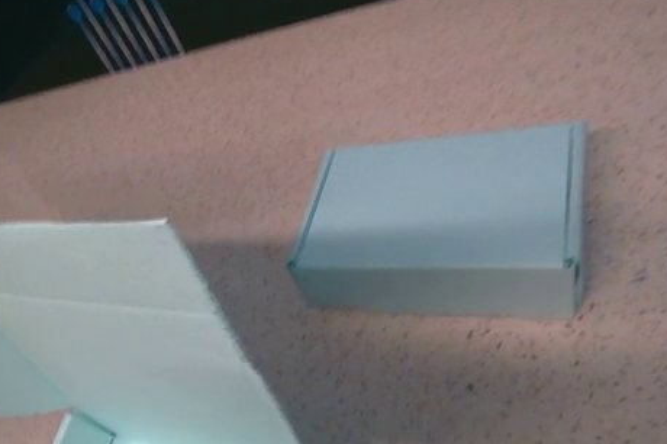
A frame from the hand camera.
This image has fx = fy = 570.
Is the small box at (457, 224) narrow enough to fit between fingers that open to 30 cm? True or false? true
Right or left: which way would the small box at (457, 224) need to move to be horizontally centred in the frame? left
